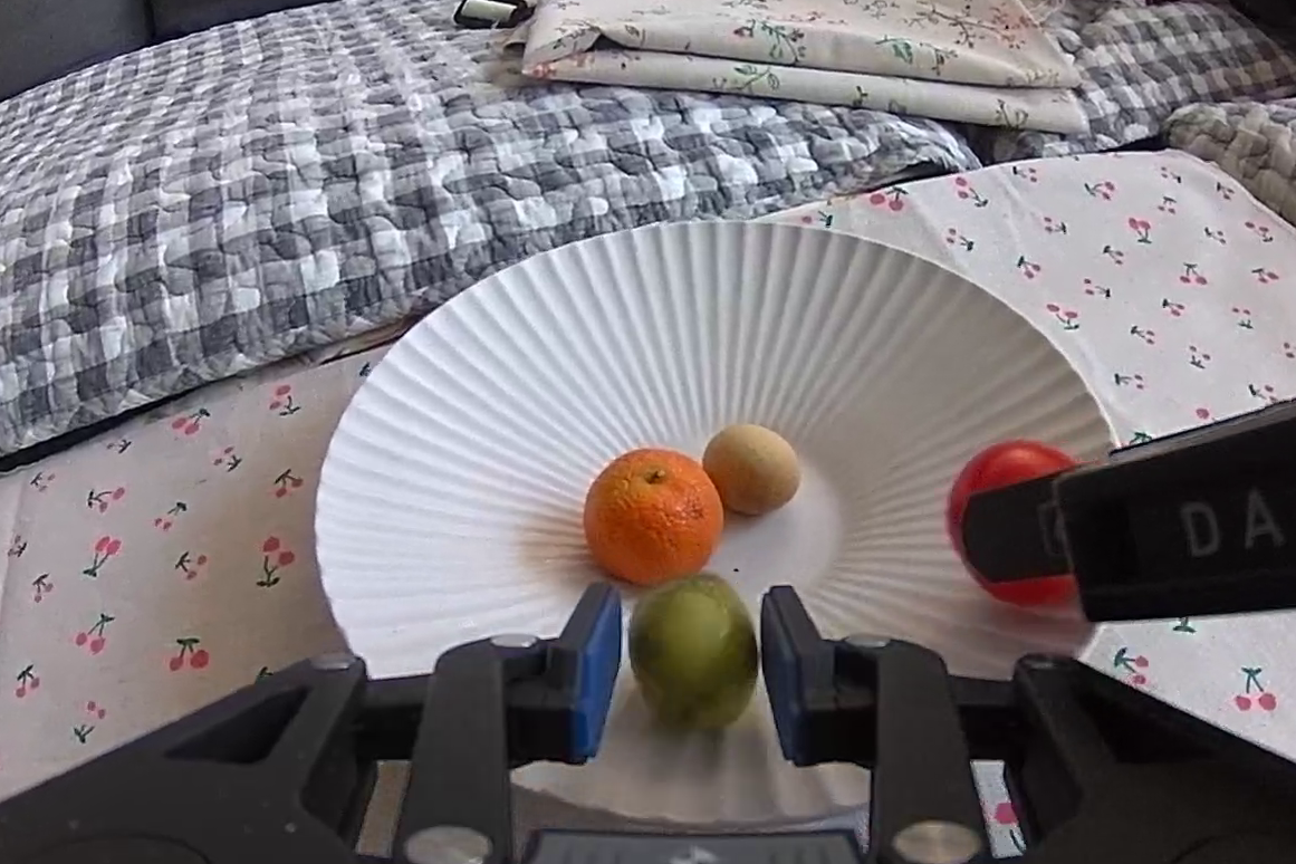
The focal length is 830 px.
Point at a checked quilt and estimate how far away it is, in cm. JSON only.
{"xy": [201, 159], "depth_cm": 33.0}
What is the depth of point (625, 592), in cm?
21.7
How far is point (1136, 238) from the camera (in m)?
0.35
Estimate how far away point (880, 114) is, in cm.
39.2
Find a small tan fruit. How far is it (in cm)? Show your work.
Location: (750, 468)
Edge pixels: (731, 425), (775, 510)
Size in pixels = sqrt((775 - 731)**2 + (510 - 425)**2) = 96 px
True size ~ 2.7 cm
Depth = focal length * true size / size in pixels = 830 * 2.7 / 96 = 23.3 cm
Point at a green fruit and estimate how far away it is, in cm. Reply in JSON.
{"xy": [692, 651], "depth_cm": 13.8}
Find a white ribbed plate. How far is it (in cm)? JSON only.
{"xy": [593, 349], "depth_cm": 27.0}
